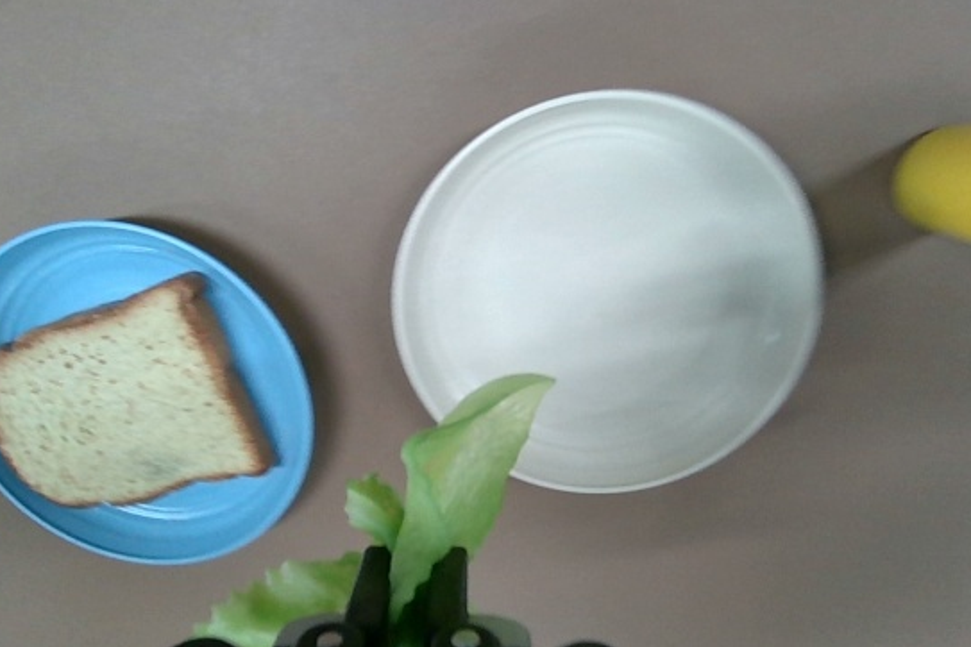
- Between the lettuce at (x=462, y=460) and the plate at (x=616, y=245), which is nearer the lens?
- the lettuce
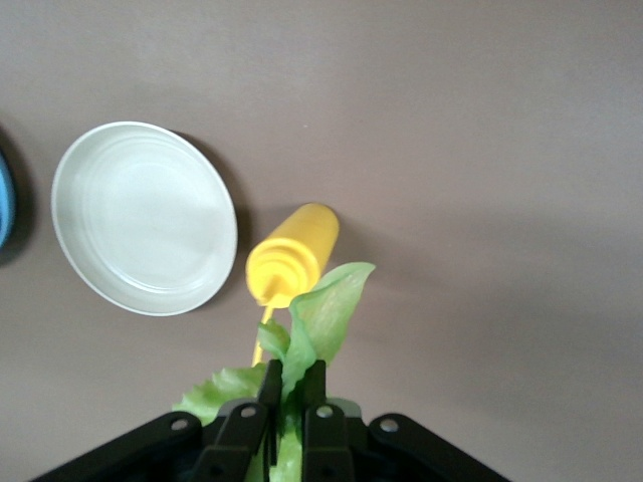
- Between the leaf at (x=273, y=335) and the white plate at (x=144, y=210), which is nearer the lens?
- the leaf
